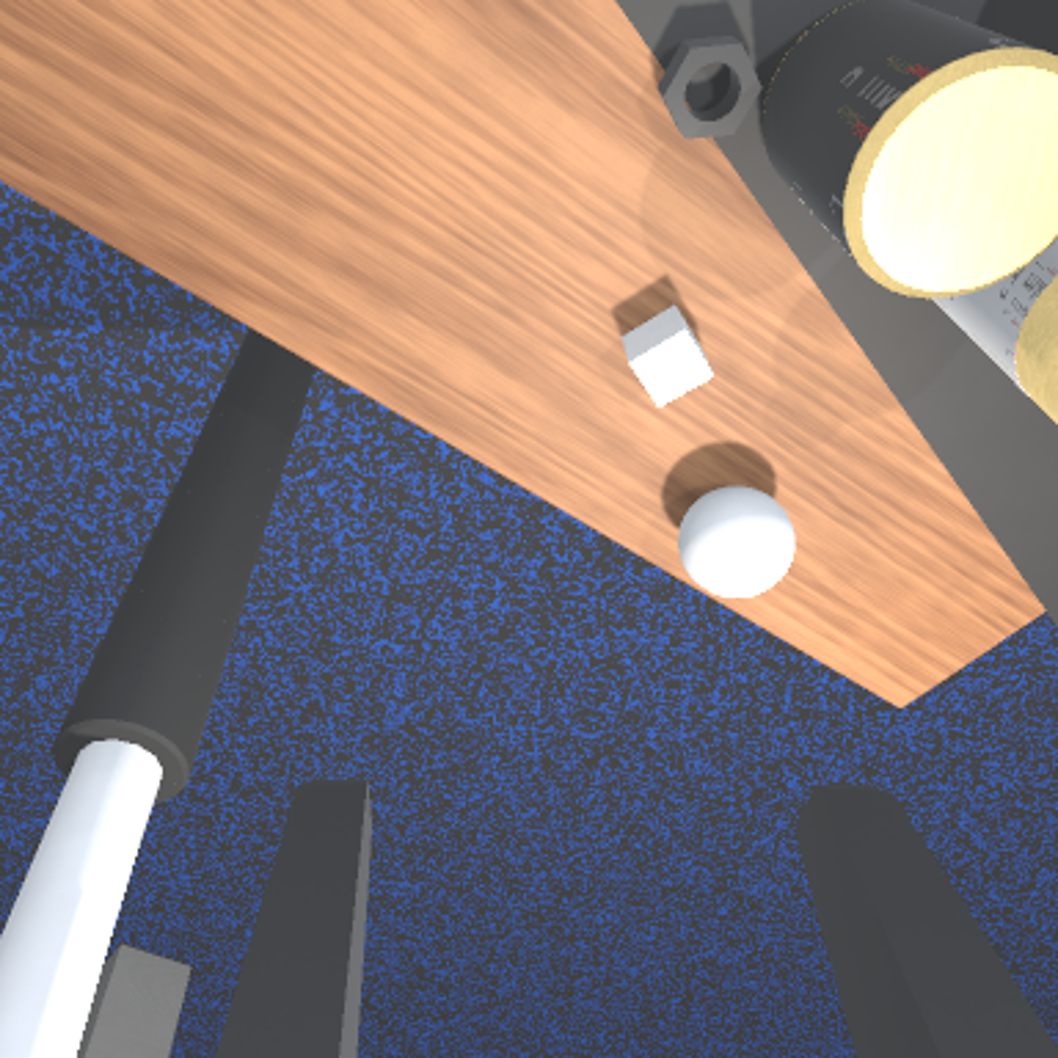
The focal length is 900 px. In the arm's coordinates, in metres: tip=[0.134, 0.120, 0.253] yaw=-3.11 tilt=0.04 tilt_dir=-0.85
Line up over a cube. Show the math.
Cube: pixel (668, 356)
Going straight down, the gripper lands at: (510, 118)
Error right in the image: about 0.072 m
Error up in the image: about -0.091 m
Image right, in the arm's axes = (cos(yaw), sin(yaw)) = (cos(-3.11), sin(-3.11)) = (-1.000, -0.032)
Image up, in the arm's axes = (-sin(yaw), cos(yaw)) = (0.032, -1.000)
Move = error right * image right + error up * image up = 0.072 * (-1.000, -0.032) + (-0.091) * (0.032, -1.000) = (-0.075, 0.089) m
New position = tip + move = (0.134, 0.120) + (-0.075, 0.089) = (0.059, 0.209) m
Length of the move = sqrt((-0.075)^2 + 0.089^2) = 0.116 m
Lined up before the move (within 0.02 m)? 0.116 >= 0.02, so no
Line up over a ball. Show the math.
Ball: pixel (737, 541)
Going straight down, the gripper lands at: (510, 118)
Error right in the image: about 0.114 m
Error up in the image: about -0.177 m
Image right, in the arm's axes = (cos(yaw), sin(yaw)) = (cos(-3.11), sin(-3.11)) = (-1.000, -0.032)
Image up, in the arm's axes = (-sin(yaw), cos(yaw)) = (0.032, -1.000)
Move = error right * image right + error up * image up = 0.114 * (-1.000, -0.032) + (-0.177) * (0.032, -1.000) = (-0.120, 0.173) m
New position = tip + move = (0.134, 0.120) + (-0.120, 0.173) = (0.014, 0.293) m
Length of the move = sqrt((-0.120)^2 + 0.173^2) = 0.211 m
Lined up before the move (within 0.02 m)? 0.211 >= 0.02, so no
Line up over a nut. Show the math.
Nut: pixel (734, 97)
Going straight down, the gripper lands at: (510, 118)
Error right in the image: about 0.085 m
Error up in the image: about 0.010 m
Image right, in the arm's axes = (cos(yaw), sin(yaw)) = (cos(-3.11), sin(-3.11)) = (-1.000, -0.032)
Image up, in the arm's axes = (-sin(yaw), cos(yaw)) = (0.032, -1.000)
Move = error right * image right + error up * image up = 0.085 * (-1.000, -0.032) + 0.010 * (0.032, -1.000) = (-0.085, -0.013) m
New position = tip + move = (0.134, 0.120) + (-0.085, -0.013) = (0.049, 0.107) m
Length of the move = sqrt((-0.085)^2 + (-0.013)^2) = 0.086 m
Lined up before the move (within 0.02 m)? 0.086 >= 0.02, so no
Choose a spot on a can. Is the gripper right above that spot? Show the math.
Can: pixel (932, 144)
Going straight down, the gripper lands at: (510, 118)
Error right in the image: about 0.120 m
Error up in the image: about 0.019 m, after correcting for the viewing angle (in raw pixels, the point is below the landing spot)
Image right, in the arm's axes = (cos(yaw), sin(yaw)) = (cos(-3.11), sin(-3.11)) = (-1.000, -0.032)
Image up, in the arm's axes = (-sin(yaw), cos(yaw)) = (0.032, -1.000)
Move = error right * image right + error up * image up = 0.120 * (-1.000, -0.032) + 0.019 * (0.032, -1.000) = (-0.119, -0.023) m
New position = tip + move = (0.134, 0.120) + (-0.119, -0.023) = (0.015, 0.097) m
Length of the move = sqrt((-0.119)^2 + (-0.023)^2) = 0.121 m
Lined up (within 0.02 m)? 0.121 >= 0.02, so no
